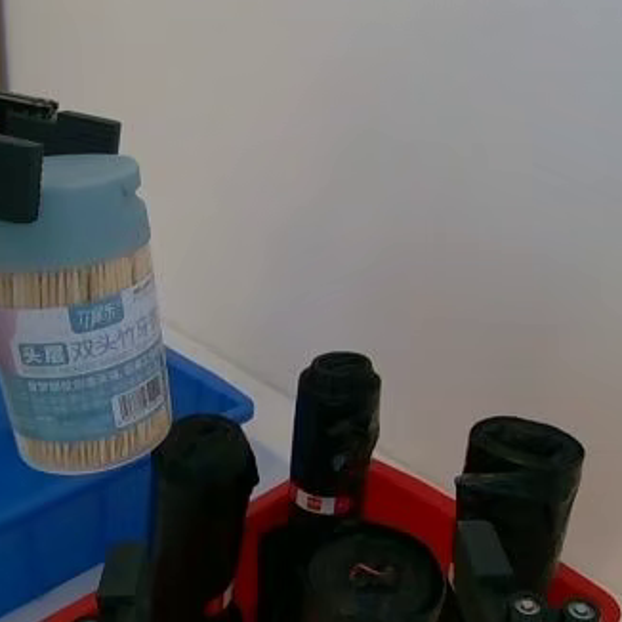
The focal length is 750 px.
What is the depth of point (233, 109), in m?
0.604
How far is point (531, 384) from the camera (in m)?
0.481
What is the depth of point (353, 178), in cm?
53.7
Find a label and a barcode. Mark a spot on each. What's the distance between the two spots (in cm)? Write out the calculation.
Label: at (82, 367), depth: about 19.9 cm
Barcode: at (138, 403), depth: about 21.4 cm
Offset across the image: about 1.6 cm
Depth offset = 21.4 - 19.9 = 1.5 cm
Straight-line distance = sqrt(offset across the image^2 + depth offset^2) = sqrt(1.6^2 + 1.5^2) = 2.2 cm
